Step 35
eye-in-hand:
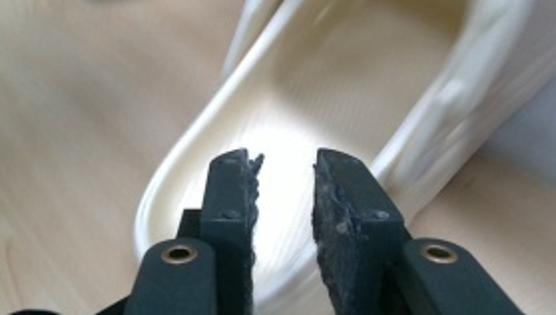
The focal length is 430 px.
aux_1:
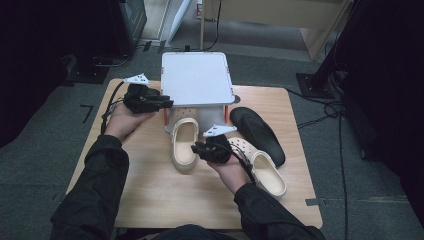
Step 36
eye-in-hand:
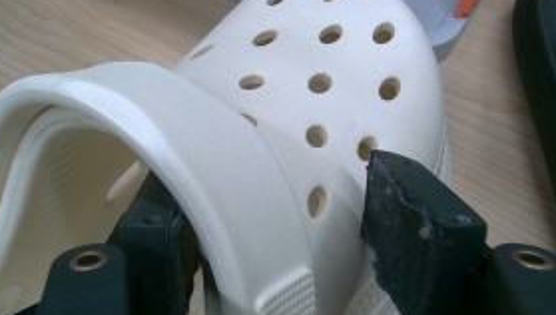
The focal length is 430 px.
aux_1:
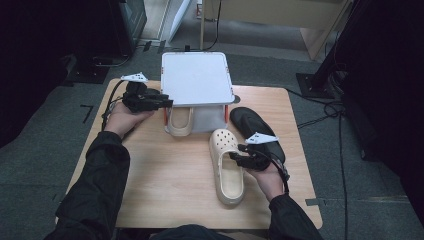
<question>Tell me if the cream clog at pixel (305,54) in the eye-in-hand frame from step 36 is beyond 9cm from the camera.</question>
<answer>Yes</answer>
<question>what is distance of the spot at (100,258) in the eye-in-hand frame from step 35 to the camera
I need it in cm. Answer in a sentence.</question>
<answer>The range from the camera to the spot at (100,258) in the eye-in-hand frame from step 35 is 20cm.</answer>
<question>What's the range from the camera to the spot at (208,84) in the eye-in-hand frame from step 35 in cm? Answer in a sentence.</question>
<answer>From where the picture was taken, the spot at (208,84) in the eye-in-hand frame from step 35 is about 26cm away.</answer>
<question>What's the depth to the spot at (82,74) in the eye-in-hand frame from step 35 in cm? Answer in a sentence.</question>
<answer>Seen from the camera, the spot at (82,74) in the eye-in-hand frame from step 35 lies at a depth of 28cm.</answer>
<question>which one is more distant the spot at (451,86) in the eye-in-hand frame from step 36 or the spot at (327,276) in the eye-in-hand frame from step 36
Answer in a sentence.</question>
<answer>Of the two, the spot at (451,86) in the eye-in-hand frame from step 36 and the spot at (327,276) in the eye-in-hand frame from step 36, the farther is the spot at (451,86) in the eye-in-hand frame from step 36.</answer>
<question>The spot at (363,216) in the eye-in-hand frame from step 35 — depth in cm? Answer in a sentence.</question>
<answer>The range from the camera to the spot at (363,216) in the eye-in-hand frame from step 35 is 8cm.</answer>
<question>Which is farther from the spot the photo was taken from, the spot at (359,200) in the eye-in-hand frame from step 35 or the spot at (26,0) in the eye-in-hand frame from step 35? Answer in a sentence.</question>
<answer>Given the spot at (359,200) in the eye-in-hand frame from step 35 and the spot at (26,0) in the eye-in-hand frame from step 35, the farther one from the lens is the spot at (26,0) in the eye-in-hand frame from step 35.</answer>
